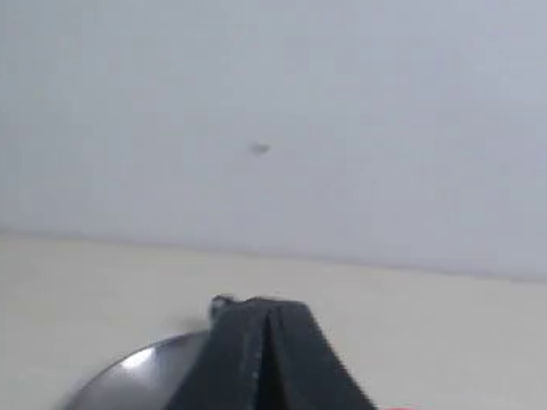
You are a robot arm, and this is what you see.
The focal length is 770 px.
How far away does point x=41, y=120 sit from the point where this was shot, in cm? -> 93.7 cm.
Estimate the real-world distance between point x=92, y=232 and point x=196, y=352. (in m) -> 0.352 m.
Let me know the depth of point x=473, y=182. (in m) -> 0.696 m.
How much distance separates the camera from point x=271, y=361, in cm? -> 9.9 cm.
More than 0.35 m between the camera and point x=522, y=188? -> Yes.
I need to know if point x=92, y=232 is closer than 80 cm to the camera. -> No.
